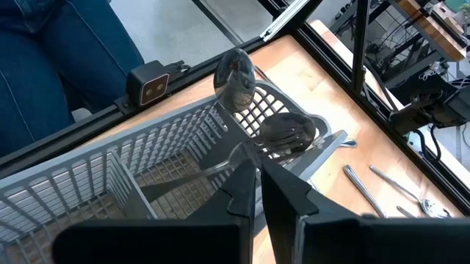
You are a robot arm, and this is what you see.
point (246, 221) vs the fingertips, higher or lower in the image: Lower.
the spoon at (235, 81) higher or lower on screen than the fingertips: Higher.
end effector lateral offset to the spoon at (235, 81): 1.0 centimetres left.
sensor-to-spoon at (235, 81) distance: 19.6 centimetres.
